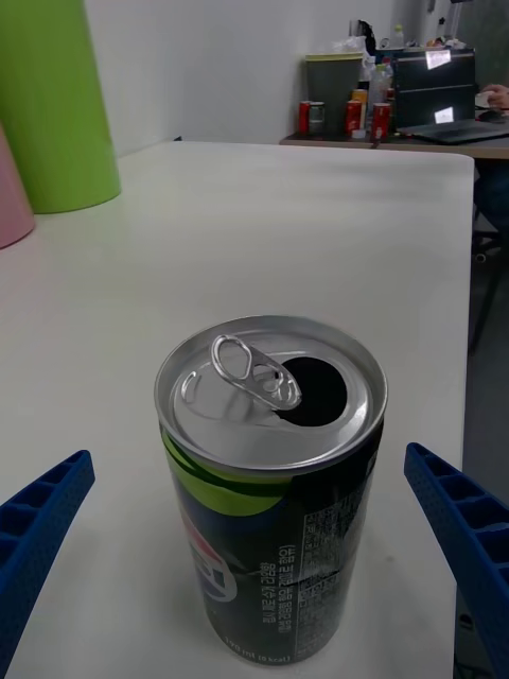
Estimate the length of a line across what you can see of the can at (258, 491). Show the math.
Real span ≈ 4.6 cm
Opposite edges: (181, 510), (373, 465)
Apparent span = √((373 − 181)² + (510 − 465)²) = 197 px
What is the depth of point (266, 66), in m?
1.193
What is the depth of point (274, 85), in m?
1.260
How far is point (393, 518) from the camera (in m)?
0.175
